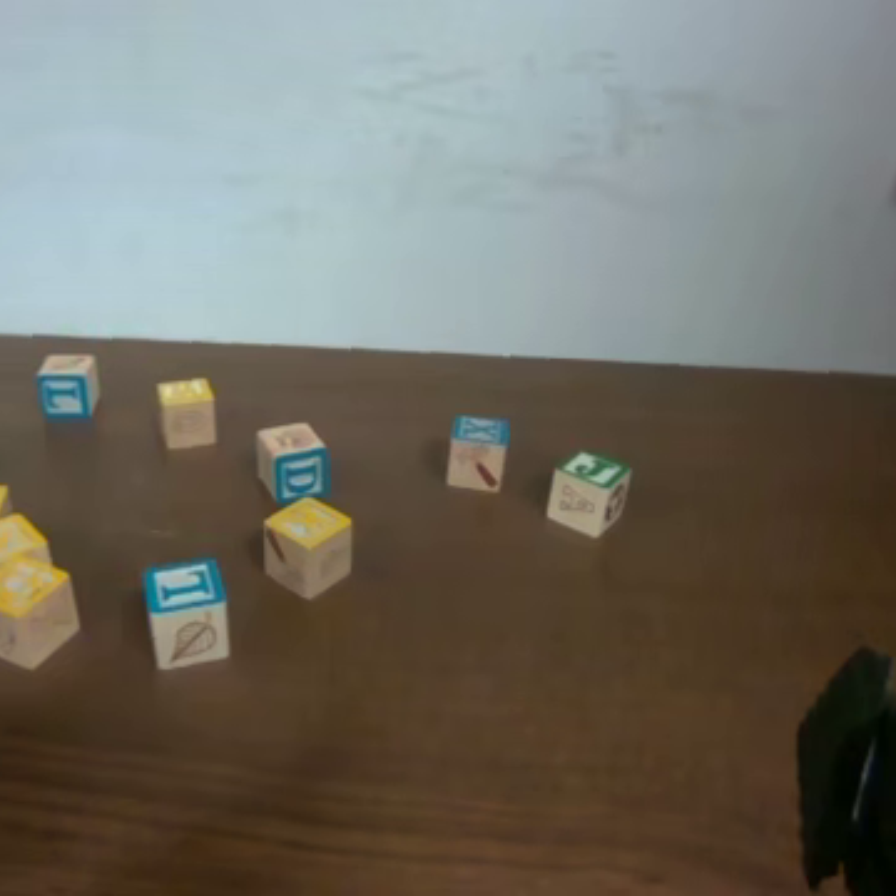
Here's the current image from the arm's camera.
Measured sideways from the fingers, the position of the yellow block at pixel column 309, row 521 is 17 millimetres to the left.
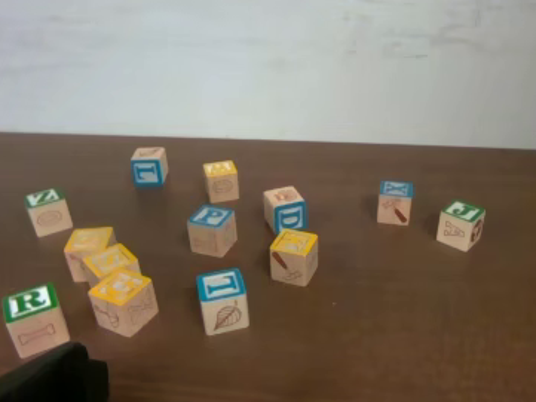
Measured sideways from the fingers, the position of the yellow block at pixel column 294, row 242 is 28 millimetres to the left.
